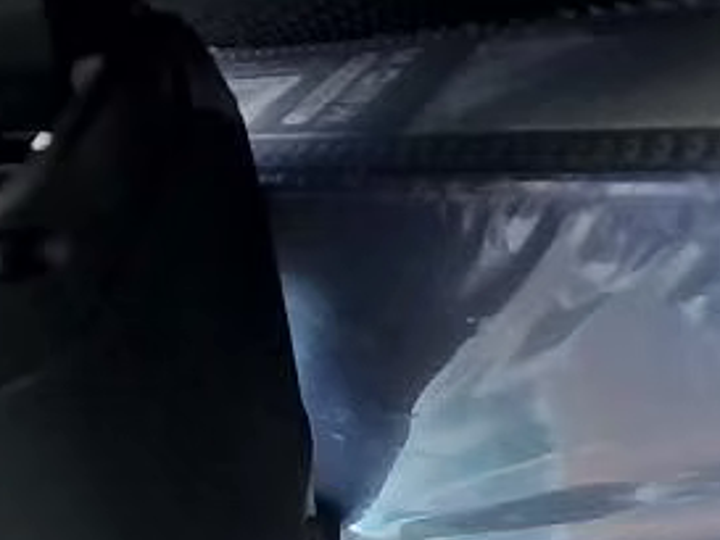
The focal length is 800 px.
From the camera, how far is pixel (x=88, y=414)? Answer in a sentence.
Pixel (x=88, y=414) appears at a camera distance of 5.3 centimetres.

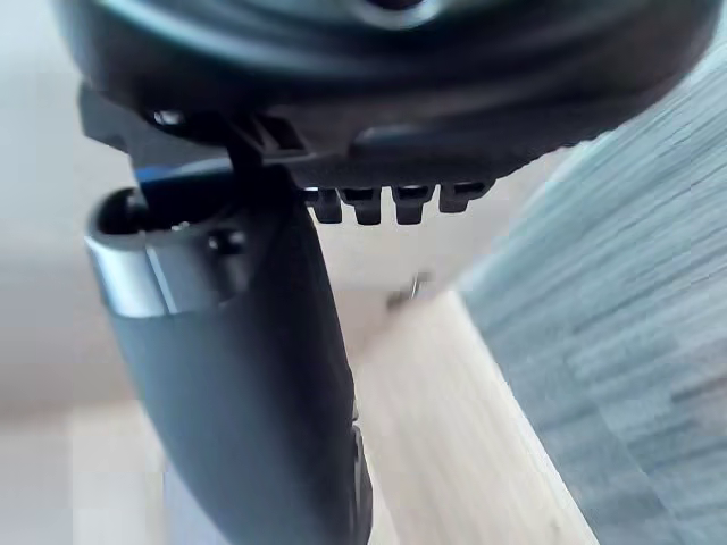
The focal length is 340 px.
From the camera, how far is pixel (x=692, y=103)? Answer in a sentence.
Pixel (x=692, y=103) appears at a camera distance of 49.0 centimetres.

